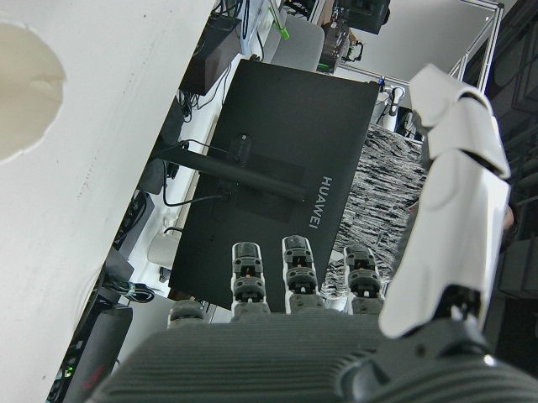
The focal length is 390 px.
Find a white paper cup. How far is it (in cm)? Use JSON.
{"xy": [25, 84], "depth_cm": 23.0}
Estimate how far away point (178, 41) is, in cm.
60.1
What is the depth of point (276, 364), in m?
0.103
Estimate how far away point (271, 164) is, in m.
0.809
